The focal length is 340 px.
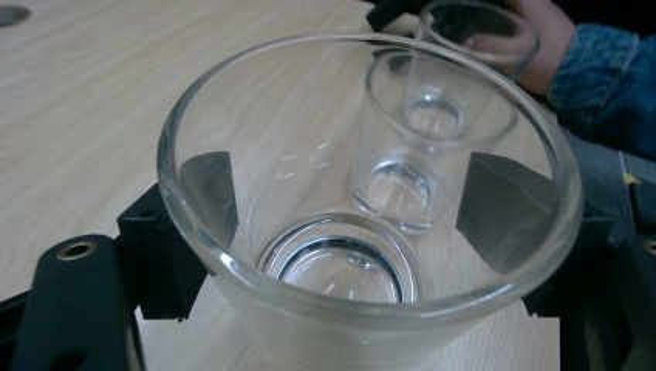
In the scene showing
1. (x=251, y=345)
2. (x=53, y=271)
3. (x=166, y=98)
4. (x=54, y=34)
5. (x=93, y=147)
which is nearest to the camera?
(x=53, y=271)

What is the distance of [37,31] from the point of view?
314 millimetres

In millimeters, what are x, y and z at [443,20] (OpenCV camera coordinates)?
(86, -121, 245)

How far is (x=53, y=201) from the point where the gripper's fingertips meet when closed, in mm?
195

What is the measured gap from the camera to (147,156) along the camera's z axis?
0.227 metres

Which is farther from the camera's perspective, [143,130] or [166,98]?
[166,98]

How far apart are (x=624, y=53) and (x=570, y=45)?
3.7 centimetres

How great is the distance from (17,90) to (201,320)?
247 millimetres

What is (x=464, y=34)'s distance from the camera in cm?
25.0

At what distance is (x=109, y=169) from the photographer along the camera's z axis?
0.218 meters

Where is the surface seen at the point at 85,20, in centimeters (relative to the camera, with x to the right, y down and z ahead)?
(-24.3, -16.6, 33.5)

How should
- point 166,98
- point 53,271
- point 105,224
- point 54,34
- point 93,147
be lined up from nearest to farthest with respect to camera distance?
point 53,271 < point 105,224 < point 93,147 < point 166,98 < point 54,34

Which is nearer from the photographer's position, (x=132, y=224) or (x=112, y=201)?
(x=132, y=224)

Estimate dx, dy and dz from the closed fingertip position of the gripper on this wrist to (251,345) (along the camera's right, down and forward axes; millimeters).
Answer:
(-46, 70, 47)

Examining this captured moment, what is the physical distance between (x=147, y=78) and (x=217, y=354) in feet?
0.775

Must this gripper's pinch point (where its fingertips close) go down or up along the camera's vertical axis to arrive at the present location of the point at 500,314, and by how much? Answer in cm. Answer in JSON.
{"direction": "down", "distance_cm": 6.3}

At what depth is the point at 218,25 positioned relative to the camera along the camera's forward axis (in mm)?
350

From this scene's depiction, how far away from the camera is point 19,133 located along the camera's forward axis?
23.1 centimetres

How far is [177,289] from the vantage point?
0.079 m

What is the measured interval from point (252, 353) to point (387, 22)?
12.99 inches

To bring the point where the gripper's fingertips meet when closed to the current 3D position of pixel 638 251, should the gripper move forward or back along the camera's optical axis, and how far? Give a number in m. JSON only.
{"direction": "back", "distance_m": 0.046}

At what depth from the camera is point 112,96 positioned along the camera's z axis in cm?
26.4

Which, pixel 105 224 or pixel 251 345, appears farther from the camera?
pixel 105 224

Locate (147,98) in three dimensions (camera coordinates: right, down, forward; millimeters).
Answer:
(-143, -69, 266)

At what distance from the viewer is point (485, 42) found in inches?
9.60

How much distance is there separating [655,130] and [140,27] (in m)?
0.470

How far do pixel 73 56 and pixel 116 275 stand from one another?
1.063 ft
